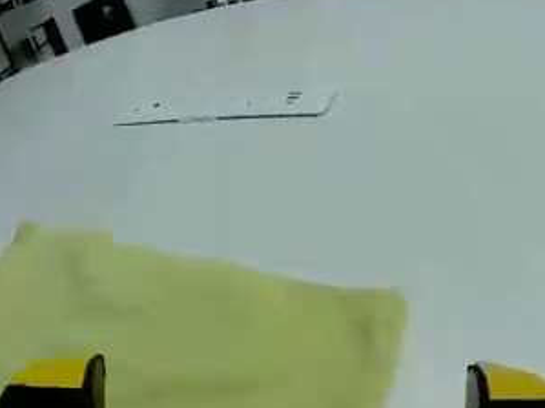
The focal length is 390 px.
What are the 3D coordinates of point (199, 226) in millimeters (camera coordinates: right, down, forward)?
(-55, 17, 287)

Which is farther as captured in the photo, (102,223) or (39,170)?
(39,170)

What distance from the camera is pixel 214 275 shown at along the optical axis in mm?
242

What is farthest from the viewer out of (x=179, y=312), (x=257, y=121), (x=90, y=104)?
(x=90, y=104)

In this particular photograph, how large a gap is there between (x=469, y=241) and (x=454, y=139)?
4.42 inches

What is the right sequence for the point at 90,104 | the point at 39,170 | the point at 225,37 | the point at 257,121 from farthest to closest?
the point at 225,37 > the point at 90,104 > the point at 39,170 > the point at 257,121

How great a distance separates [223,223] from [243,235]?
24 mm

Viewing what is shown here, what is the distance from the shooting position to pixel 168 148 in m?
0.397

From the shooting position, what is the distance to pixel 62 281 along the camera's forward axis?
0.885 feet

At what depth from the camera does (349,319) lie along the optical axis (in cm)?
19.3

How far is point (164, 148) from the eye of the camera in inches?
15.75

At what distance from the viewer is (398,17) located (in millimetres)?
552

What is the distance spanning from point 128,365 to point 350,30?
0.545 metres

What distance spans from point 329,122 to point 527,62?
0.845 ft

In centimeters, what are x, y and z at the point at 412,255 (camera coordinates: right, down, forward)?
(8.3, 3.2, 21.8)

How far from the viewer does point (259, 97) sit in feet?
1.418

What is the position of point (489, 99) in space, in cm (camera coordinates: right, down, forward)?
(20.8, -9.9, 31.8)

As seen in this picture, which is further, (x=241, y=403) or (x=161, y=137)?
(x=161, y=137)

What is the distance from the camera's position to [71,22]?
2395 millimetres

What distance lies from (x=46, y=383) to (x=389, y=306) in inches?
6.44

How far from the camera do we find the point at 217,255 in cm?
25.8

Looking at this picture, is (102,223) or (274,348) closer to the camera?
(274,348)

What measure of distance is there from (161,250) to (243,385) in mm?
131
